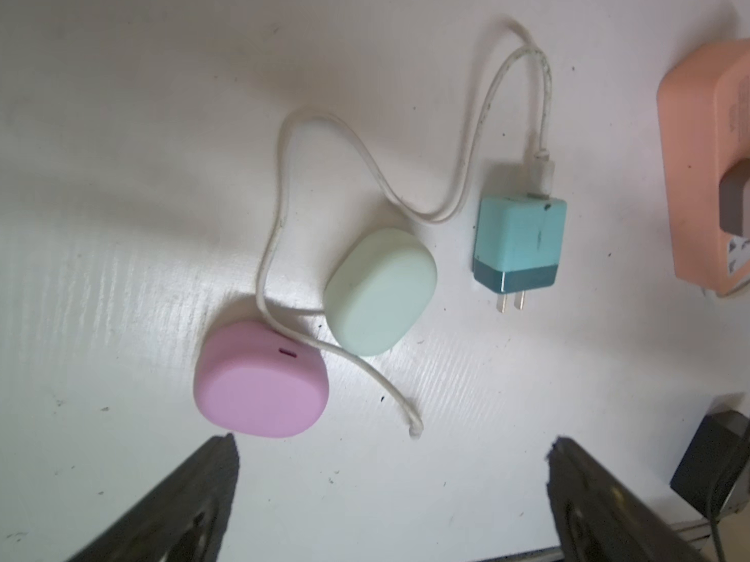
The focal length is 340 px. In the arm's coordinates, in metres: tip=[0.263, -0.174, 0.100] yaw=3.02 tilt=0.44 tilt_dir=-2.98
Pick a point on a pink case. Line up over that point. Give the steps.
Pink case: pixel (259, 386)
Spot straight below the gripper: (329, 332)
Gap right in the image ≈ -0.032 m
Gap up in the image ≈ -0.014 m
Image right, in the arm's axes = (cos(yaw), sin(yaw)) = (cos(3.02), sin(3.02)) = (-0.993, 0.121)
Image up, in the arm's axes = (-sin(yaw), cos(yaw)) = (-0.121, -0.993)
Move = gap right · image right + gap up · image up = -0.032 · (-0.993, 0.121) + (-0.014) · (-0.121, -0.993) = (0.033, 0.010) m
Goal = tip + move = (0.263, -0.174) + (0.033, 0.010) = (0.296, -0.164) m
Distance to move = √(0.033² + 0.010²) = 0.034 m
Lined up to begin with (within 0.02 m)? 0.034 ≥ 0.02, so no
